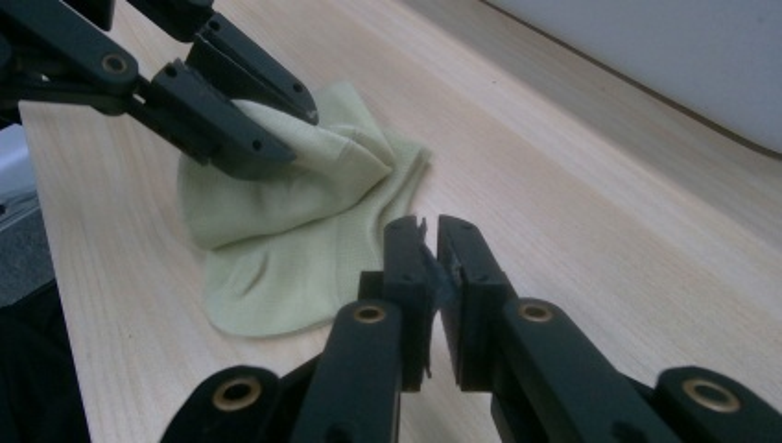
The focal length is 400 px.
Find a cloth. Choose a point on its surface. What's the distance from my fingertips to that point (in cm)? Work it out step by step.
Where the fingertips would meet: at (421, 244), depth: about 11.2 cm
Cloth: at (286, 227), depth: about 15.7 cm
Forward = object depth - fingertip depth = 15.7 - 11.2 = 4.5 cm
Right of the fingertips: about -4.9 cm
Down from the fingertips: about -0.4 cm
Straight-line distance = sqrt(forward^2 + right^2 + down^2) = sqrt(4.5^2 + (-4.9)^2 + (-0.4)^2) = 6.7 cm
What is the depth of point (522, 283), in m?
0.137
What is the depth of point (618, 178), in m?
0.153
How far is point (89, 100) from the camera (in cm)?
9.6
